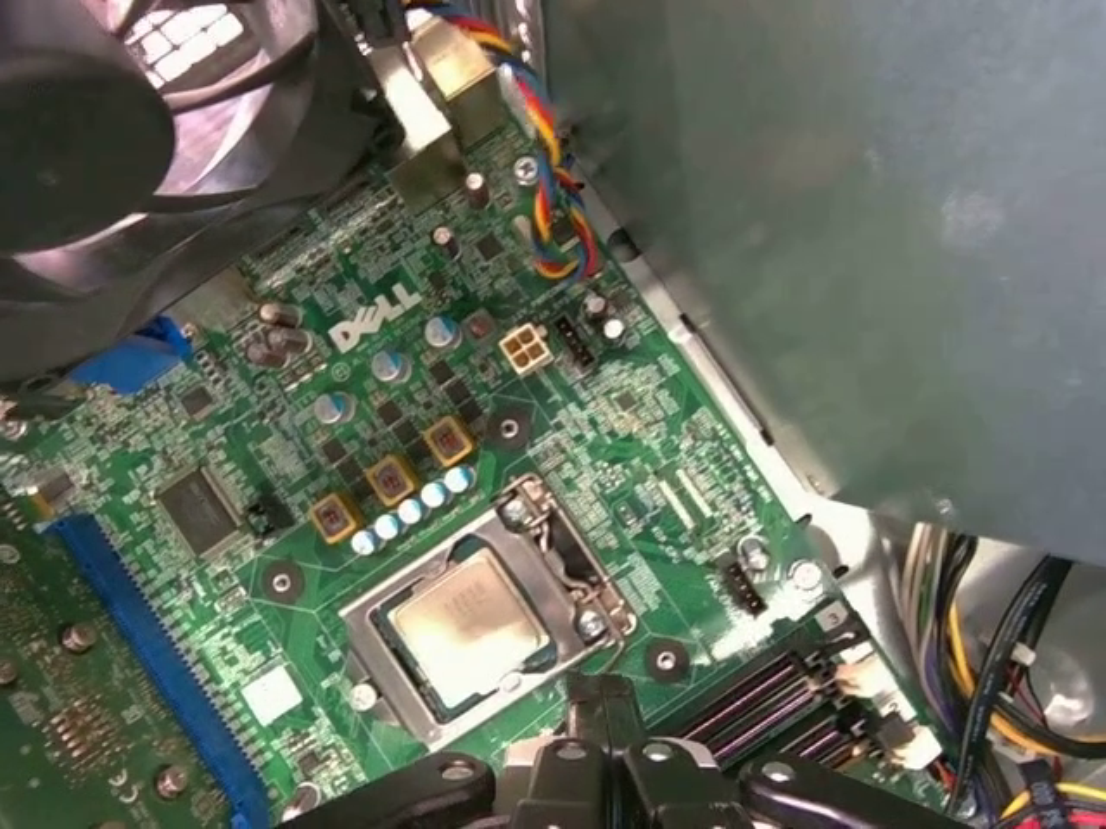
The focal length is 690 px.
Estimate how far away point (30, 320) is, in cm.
12.4
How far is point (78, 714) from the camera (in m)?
0.150
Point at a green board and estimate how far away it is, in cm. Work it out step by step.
Position in the image: (631, 444)
Opposite edges: (200, 671), (667, 336)
Span in the image = √((667 − 200)² + (671 − 336)²) = 575 px
Physical span ≈ 15.7 cm
Distance = focal length × physical span ÷ span in the image = 690 × 15.7 ÷ 575 = 18.8 cm
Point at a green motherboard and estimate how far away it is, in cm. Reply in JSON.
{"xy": [239, 482], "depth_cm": 18.7}
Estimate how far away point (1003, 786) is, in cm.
17.0
